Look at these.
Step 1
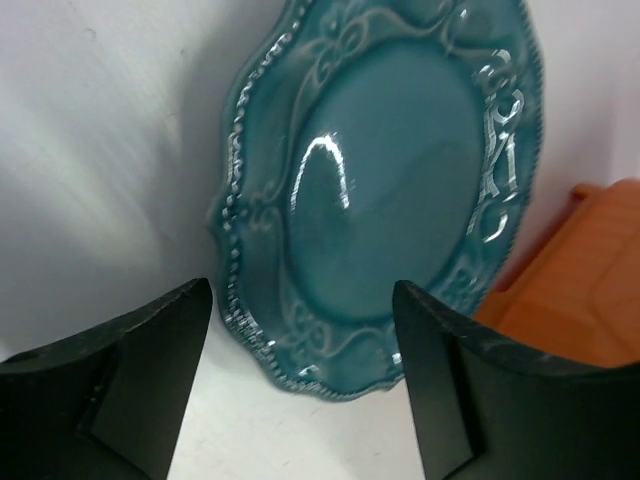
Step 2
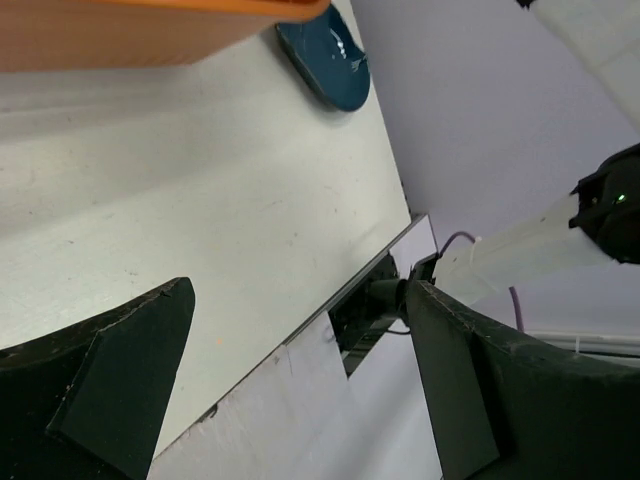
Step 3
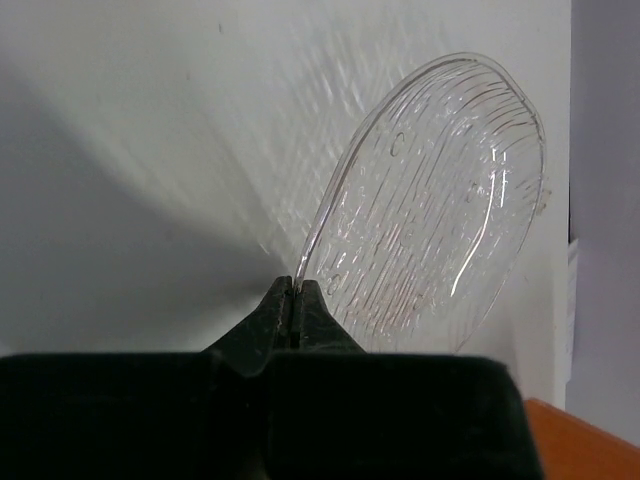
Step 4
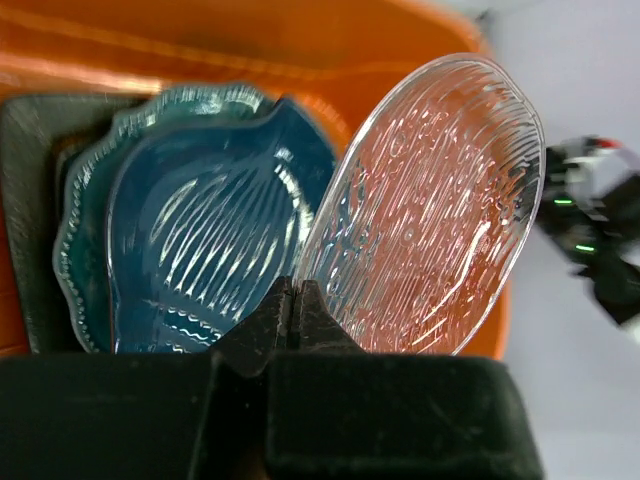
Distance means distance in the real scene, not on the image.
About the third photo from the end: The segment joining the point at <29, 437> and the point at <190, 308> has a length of 0.084m.
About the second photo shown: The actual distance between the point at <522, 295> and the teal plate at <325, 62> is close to 0.598m.
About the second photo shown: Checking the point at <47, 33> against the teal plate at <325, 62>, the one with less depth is the point at <47, 33>.
